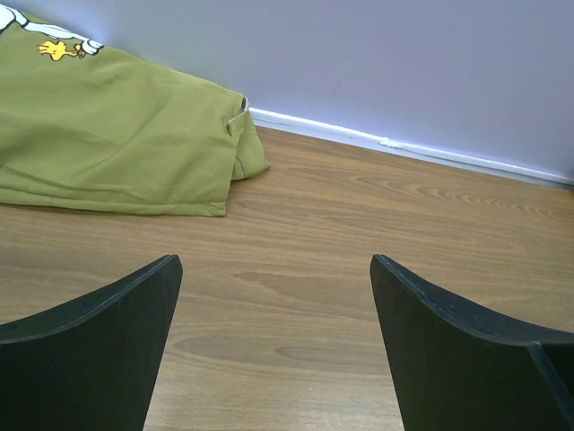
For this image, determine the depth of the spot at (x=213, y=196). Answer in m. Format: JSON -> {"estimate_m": 0.386}
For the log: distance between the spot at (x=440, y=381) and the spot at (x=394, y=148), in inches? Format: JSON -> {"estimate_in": 20.0}
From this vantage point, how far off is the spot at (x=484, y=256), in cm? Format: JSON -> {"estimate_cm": 46.7}
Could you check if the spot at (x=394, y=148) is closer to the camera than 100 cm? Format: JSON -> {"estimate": true}
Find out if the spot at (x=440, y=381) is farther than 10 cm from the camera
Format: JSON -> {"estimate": false}
